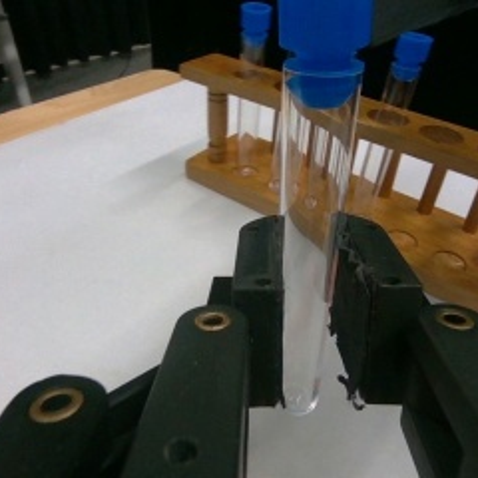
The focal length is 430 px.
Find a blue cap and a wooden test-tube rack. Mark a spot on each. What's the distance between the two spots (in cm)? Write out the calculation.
Blue cap: at (415, 44), depth ≈ 20.7 cm
Wooden test-tube rack: at (477, 263), depth ≈ 25.3 cm
Offset across the image ≈ 12.0 cm
Depth offset = 25.3 − 20.7 = 4.6 cm
Straight-line distance = √(offset across the image² + depth offset²) = √(12.0² + 4.6²) = 12.9 cm
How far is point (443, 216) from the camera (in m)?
0.287
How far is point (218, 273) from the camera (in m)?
0.253
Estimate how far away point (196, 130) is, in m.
0.393
